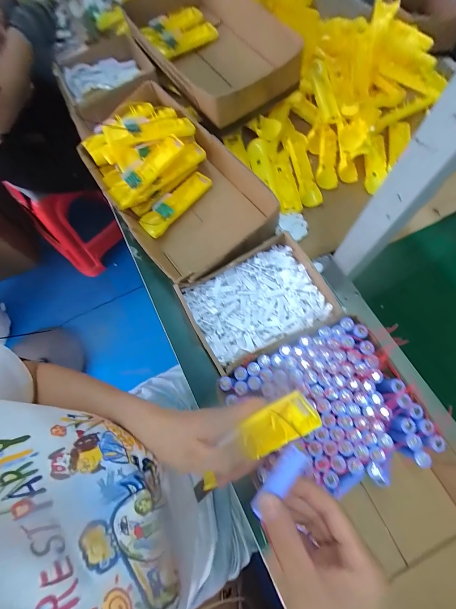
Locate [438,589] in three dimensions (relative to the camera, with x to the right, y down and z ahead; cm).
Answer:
(29.2, 39.3, 36.3)

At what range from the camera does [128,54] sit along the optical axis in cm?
74.3

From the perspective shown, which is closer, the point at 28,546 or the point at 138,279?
the point at 28,546

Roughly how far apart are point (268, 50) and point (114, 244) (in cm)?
102.6

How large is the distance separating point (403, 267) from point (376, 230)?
18.93 inches

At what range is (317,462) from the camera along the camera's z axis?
13.10 inches

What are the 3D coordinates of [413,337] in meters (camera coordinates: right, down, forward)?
(0.519, 0.091, 0.735)

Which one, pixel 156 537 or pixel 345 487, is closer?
pixel 156 537

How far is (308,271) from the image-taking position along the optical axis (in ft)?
1.431

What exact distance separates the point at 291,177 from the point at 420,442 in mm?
490

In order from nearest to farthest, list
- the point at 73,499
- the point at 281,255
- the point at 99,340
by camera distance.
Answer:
1. the point at 73,499
2. the point at 281,255
3. the point at 99,340

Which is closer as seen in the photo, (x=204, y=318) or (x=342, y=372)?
(x=342, y=372)

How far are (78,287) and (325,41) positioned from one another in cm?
124.6

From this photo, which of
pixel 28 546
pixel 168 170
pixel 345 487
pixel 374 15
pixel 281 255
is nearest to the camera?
pixel 28 546

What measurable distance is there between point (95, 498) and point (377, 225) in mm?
410

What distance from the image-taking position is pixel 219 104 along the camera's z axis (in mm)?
477

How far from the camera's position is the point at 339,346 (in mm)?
372

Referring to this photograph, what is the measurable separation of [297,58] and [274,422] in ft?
2.088

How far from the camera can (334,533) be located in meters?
0.209

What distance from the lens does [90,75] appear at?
0.706m

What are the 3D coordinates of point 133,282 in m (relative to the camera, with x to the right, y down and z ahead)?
(-0.421, -0.096, 1.176)

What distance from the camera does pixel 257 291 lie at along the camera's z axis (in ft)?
1.469

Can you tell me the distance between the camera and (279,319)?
0.438 metres
